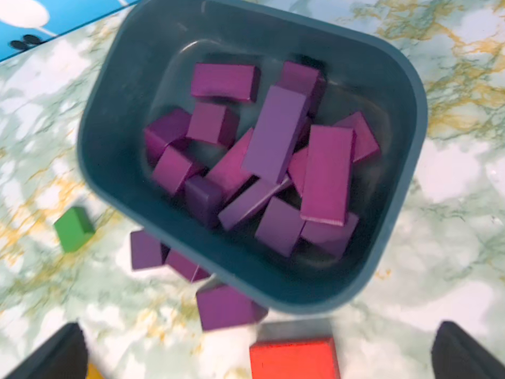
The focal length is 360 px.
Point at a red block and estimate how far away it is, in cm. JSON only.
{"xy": [295, 366], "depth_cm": 24.5}
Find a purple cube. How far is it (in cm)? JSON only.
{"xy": [281, 224], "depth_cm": 24.9}
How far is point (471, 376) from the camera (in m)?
0.075
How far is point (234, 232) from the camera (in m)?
0.281
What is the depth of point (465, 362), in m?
0.078
